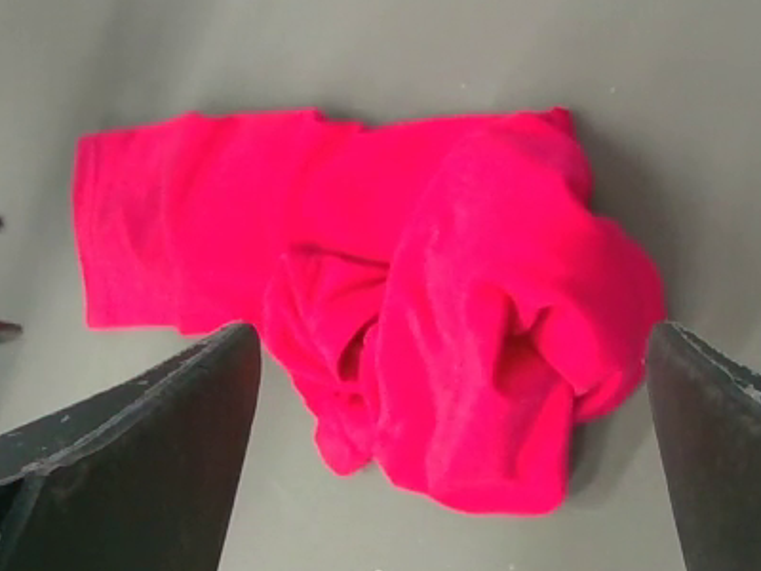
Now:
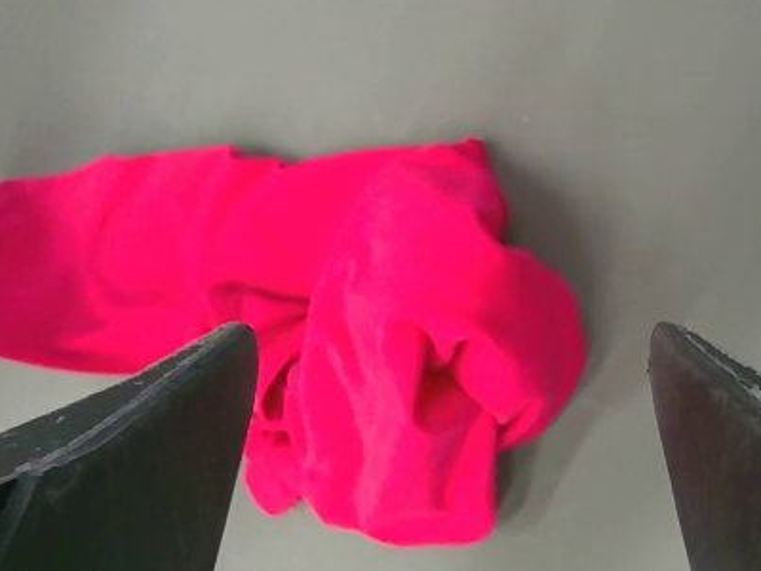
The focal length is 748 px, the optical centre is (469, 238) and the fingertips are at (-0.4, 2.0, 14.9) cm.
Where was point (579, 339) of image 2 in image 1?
[661, 312]
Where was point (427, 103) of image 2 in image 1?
[513, 72]
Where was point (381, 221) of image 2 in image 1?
[465, 187]
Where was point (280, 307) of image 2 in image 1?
[360, 269]
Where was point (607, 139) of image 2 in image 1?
[697, 112]
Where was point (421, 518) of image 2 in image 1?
[491, 486]
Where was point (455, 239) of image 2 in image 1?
[540, 206]
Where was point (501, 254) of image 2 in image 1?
[587, 222]
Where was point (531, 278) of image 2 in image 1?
[616, 249]
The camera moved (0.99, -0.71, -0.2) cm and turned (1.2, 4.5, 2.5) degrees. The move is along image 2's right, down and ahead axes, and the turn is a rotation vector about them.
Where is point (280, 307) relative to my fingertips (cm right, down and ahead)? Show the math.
Same point in image 1: (360, 269)
Lens distortion: small
With the camera's turn undone = (360, 269) rotated by (-1.2, -4.5, -2.5) degrees = (301, 291)
Shift in x = 301 − 280 = 21 px
Pixels from centre = 301 − 469 = -168 px
Depth = (focal length × move right − pixels from centre × move ahead) ÷ shift = (748 × 0.99 − (-168) × (-0.2)) ÷ 21 = (740.52 − 33.6) ÷ 21 = 706.92 ÷ 21 = 33.7 cm
Right of the camera = (x − centre x) × depth ÷ focal length = (280 − 469) × 33.7 ÷ 748 = -8.5 cm
Down from the camera = (y − centre y) × depth ÷ focal length = (307 − 238) × 33.7 ÷ 748 = 3.1 cm
From the fingertips = (right, down, depth) − fingertips = (-8.5, 3.1, 33.7) − (-0.4, 2.0, 14.9) = (-8.1, 1.1, 18.8) cm
Between the fingers? no
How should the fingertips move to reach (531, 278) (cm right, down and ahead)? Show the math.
Same point in image 1: (616, 249)
Lens distortion: small
With the camera's turn undone = (616, 249) rotated by (-1.2, -4.5, -2.5) degrees = (557, 259)
Shift in x = 557 − 531 = 26 px
Pixels from centre = 557 − 469 = 88 px
Depth = (focal length × move right − pixels from centre × move ahead) ÷ shift = (748 × 0.99 − 88 × (-0.2)) ÷ 26 = (740.52 − (-17.6)) ÷ 26 = 758.12 ÷ 26 = 29.2 cm
Right of the camera = (x − centre x) × depth ÷ focal length = (531 − 469) × 29.2 ÷ 748 = 2.4 cm
Down from the camera = (y − centre y) × depth ÷ focal length = (278 − 238) × 29.2 ÷ 748 = 1.6 cm
From the fingertips = (right, down, depth) − fingertips = (2.4, 1.6, 29.2) − (-0.4, 2.0, 14.9) = (2.8, -0.4, 14.3) cm
Between the fingers? no
